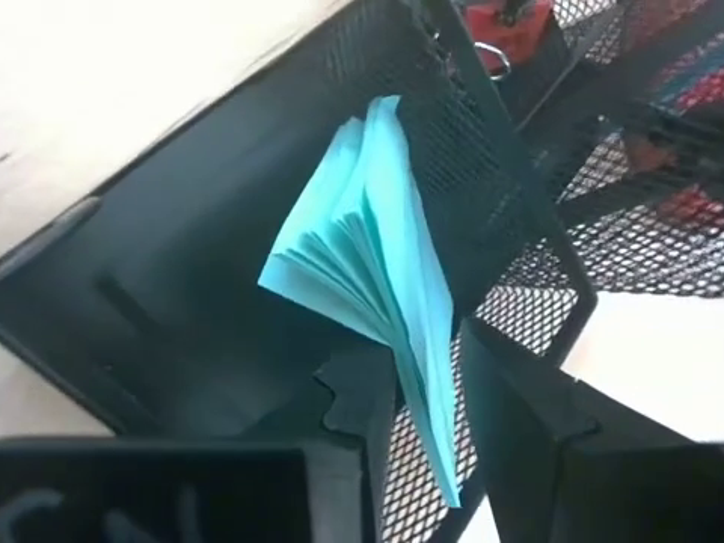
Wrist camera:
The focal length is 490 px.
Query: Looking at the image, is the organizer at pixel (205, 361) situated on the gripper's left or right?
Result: Left
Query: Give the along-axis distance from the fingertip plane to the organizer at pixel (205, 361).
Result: Around 1.3 cm
